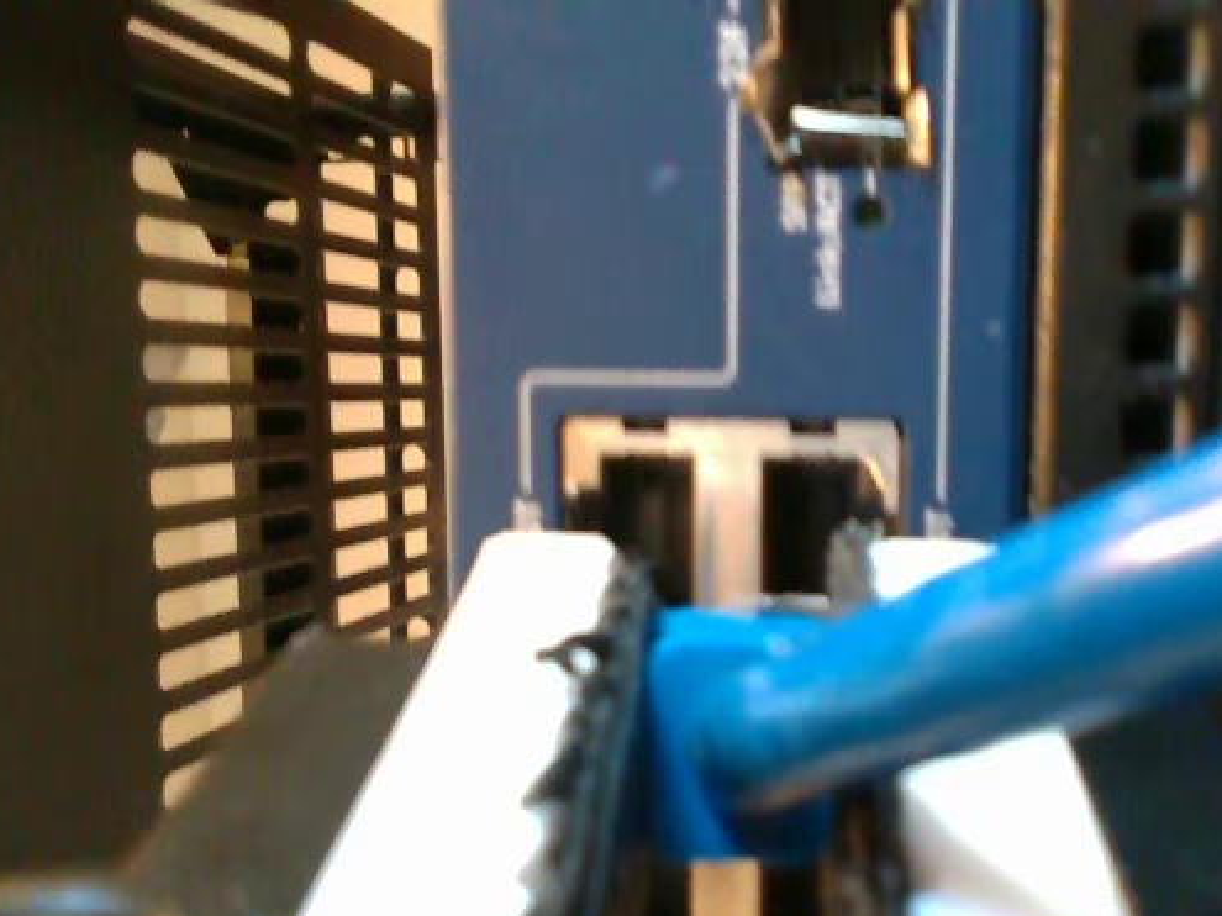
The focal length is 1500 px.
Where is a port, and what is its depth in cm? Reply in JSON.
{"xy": [830, 92], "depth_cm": 10.5}
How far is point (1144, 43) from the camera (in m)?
0.093
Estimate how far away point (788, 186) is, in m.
0.107
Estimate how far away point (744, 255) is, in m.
0.108
